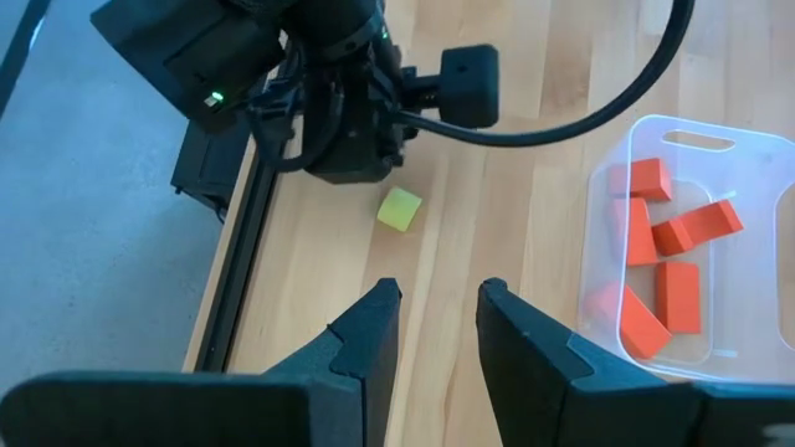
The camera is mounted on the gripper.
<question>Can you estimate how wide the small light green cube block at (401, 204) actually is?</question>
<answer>I'd say 0.033 meters.</answer>
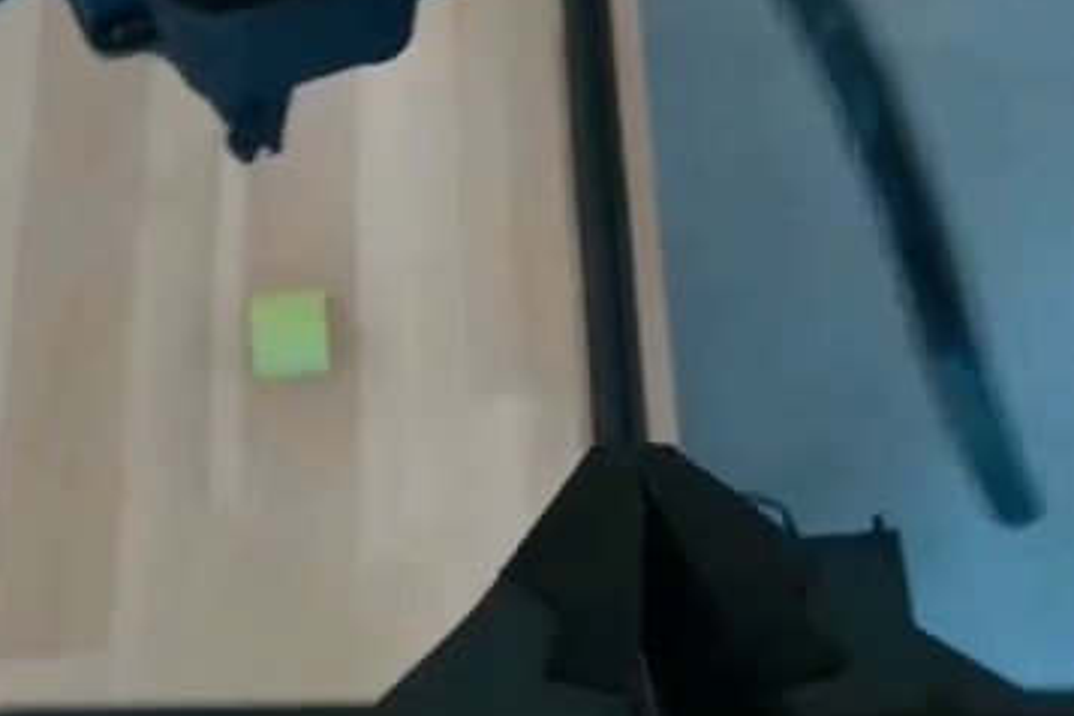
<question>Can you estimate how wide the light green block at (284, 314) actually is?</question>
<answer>I'd say 0.033 meters.</answer>
